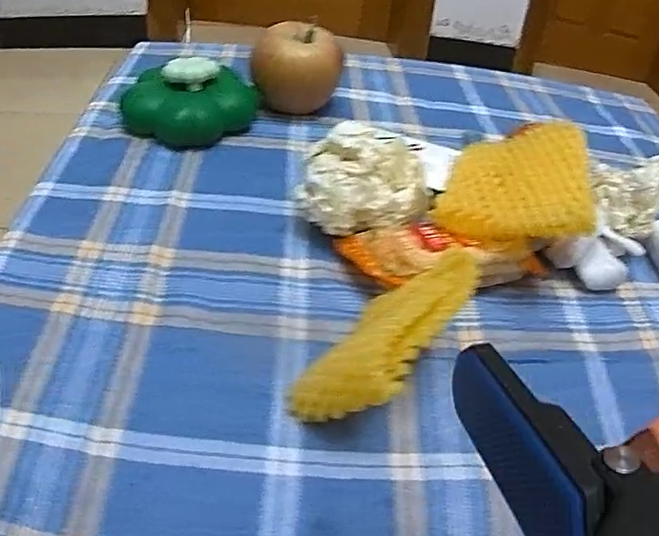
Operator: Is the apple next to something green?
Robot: Yes, it is
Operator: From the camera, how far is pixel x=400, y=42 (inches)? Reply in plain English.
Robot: The depth is 71.1 in.
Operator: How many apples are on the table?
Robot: One
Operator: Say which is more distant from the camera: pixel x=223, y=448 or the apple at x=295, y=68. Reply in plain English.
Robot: The apple at x=295, y=68 is the more distant one.
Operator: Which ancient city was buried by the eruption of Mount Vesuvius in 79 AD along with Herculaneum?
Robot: Pompeii
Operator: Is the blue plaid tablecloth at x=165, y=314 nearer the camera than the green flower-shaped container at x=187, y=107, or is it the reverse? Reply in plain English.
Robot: The blue plaid tablecloth is closer to the camera.
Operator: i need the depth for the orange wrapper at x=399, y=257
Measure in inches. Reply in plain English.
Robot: Its depth is about 10.2 in.
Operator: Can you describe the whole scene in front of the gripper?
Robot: A table covered with a checked cloth holds a mix of objects, including a round fruit, a dark green lobed item and some bumpy cream-coloured pieces. Two textured yellow pieces lie near an orange packet, and part of a dark gripper shows at the lower right. Wooden furniture and a pale floor can be seen behind the table.
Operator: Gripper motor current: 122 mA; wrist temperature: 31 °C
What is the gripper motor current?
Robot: 122 mA
